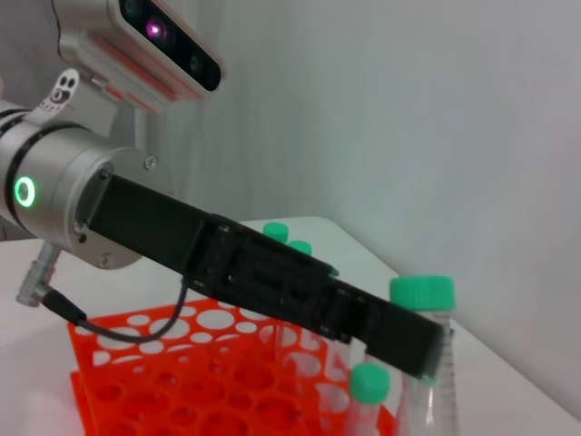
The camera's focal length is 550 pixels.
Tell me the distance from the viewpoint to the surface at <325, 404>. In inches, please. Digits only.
14.8
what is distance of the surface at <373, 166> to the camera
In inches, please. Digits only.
27.3
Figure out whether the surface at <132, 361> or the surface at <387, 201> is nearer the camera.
surface at <132, 361>
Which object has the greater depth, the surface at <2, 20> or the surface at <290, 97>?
surface at <2, 20>
